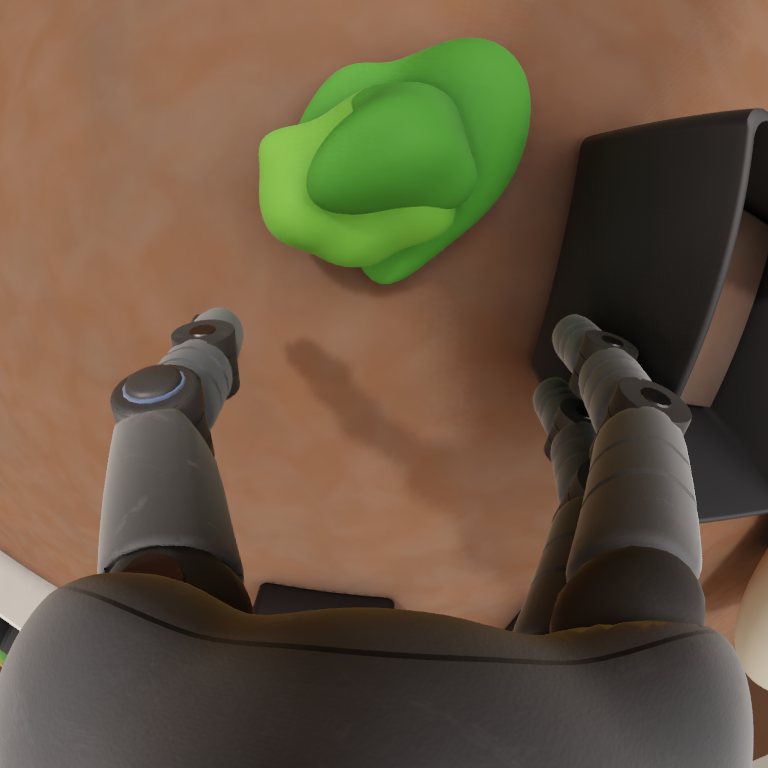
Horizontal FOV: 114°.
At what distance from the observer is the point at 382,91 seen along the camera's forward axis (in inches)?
4.19

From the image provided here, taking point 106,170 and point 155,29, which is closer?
point 155,29

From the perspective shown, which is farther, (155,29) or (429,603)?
(429,603)

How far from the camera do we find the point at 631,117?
0.153 metres

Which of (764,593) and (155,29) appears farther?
(764,593)

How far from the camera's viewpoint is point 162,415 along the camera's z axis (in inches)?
3.15

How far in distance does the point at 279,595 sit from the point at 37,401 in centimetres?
32.3

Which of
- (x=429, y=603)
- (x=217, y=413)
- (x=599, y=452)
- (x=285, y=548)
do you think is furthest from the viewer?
(x=429, y=603)

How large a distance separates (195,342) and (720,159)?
176mm

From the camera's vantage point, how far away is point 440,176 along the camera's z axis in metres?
0.117

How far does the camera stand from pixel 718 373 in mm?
193

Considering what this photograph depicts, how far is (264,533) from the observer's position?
0.332m

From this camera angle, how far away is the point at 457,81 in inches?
4.62

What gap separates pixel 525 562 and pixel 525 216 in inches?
12.67

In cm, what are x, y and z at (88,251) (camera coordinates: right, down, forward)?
(-20.5, -9.2, 20.2)

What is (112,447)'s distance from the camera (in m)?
0.074

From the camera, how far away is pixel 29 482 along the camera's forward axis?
0.337 metres

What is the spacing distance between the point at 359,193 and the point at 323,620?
4.71 inches

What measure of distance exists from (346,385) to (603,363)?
6.67 inches

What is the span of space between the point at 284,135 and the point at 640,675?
0.176 m

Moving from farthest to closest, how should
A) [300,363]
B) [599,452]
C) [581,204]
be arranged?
[300,363] → [581,204] → [599,452]

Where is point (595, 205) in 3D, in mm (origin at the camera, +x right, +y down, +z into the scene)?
(101, -85, 152)

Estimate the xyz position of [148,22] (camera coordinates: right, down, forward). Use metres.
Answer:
(-0.142, -0.218, 0.127)
